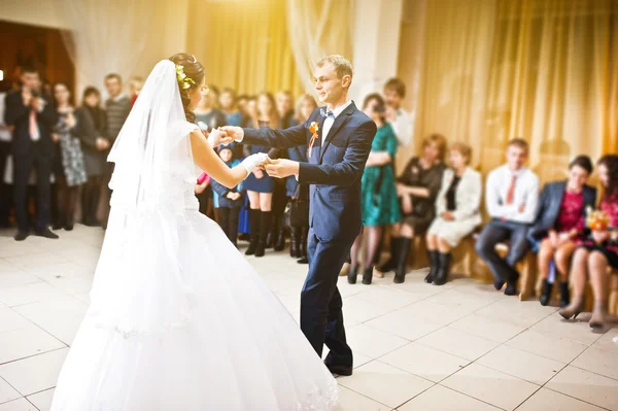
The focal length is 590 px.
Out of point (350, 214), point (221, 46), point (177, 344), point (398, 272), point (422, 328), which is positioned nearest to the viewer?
point (177, 344)

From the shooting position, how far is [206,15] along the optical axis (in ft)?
19.7

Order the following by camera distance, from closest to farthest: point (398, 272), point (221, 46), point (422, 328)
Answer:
point (422, 328) < point (398, 272) < point (221, 46)

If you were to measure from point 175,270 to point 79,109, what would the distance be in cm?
427

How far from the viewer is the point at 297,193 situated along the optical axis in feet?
15.3

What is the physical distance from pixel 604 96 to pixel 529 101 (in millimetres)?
534

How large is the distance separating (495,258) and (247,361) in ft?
9.53

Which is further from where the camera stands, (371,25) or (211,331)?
(371,25)

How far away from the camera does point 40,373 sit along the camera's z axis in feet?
8.92

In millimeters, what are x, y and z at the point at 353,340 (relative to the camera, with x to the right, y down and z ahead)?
(254, 764, 3355)

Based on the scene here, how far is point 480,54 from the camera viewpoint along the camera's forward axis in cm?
483

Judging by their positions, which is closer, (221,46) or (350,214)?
(350,214)

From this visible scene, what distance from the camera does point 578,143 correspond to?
442 cm

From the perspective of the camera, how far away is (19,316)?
3430 mm

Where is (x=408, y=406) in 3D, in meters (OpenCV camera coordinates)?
(0.44, 0.88, 2.61)

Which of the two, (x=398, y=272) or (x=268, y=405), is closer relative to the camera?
(x=268, y=405)

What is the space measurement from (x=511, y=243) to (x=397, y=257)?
3.07 feet

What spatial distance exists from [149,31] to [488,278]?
420 cm

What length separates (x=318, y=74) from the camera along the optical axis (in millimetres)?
2629

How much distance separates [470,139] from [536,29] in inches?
38.5

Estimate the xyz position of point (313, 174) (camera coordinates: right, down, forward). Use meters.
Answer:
(0.02, -0.13, 2.40)

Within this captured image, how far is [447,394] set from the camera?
2756 mm

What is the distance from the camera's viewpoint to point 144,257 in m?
2.12
